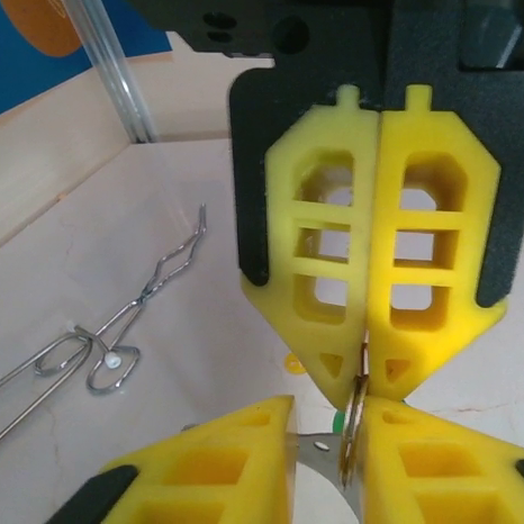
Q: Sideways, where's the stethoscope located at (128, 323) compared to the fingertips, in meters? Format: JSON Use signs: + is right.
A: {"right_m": -0.177}
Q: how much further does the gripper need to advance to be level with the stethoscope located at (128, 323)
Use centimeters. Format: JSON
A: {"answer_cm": 26.4}
